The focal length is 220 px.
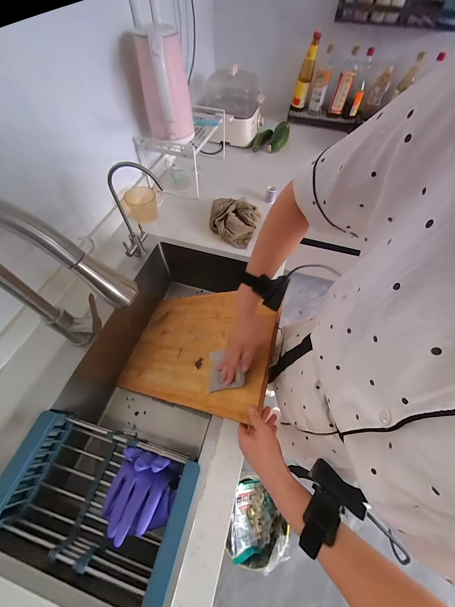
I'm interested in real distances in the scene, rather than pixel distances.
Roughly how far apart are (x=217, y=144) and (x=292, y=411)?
1.117 metres

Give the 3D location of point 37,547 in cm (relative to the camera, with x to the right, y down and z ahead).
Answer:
(-32.8, 42.1, 37.8)

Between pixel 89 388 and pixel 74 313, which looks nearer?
pixel 74 313

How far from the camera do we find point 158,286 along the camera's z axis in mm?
788

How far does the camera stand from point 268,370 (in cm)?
44.8

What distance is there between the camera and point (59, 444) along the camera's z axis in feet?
1.610

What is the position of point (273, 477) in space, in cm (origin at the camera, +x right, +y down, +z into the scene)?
(6.3, 24.3, 30.5)

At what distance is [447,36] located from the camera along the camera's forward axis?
2.552 ft

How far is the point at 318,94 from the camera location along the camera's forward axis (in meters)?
0.969

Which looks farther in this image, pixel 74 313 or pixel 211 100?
pixel 211 100

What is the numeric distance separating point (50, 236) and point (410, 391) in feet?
1.201

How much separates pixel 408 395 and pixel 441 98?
0.690 ft

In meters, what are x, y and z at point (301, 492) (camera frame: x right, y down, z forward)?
(0.097, 0.248, 0.287)

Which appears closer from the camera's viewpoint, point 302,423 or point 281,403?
point 302,423

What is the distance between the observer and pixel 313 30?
0.945 meters

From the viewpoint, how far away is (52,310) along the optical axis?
43.1 cm

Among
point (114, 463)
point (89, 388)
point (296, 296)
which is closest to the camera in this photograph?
point (114, 463)

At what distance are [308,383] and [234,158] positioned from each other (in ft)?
3.332

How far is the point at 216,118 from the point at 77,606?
52.14 inches

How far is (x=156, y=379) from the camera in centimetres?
57.6

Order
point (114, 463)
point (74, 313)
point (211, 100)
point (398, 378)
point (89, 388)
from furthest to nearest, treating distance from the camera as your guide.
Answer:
point (211, 100) > point (89, 388) > point (74, 313) > point (114, 463) > point (398, 378)

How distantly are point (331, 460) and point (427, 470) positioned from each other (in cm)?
19.3

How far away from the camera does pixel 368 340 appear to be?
201mm
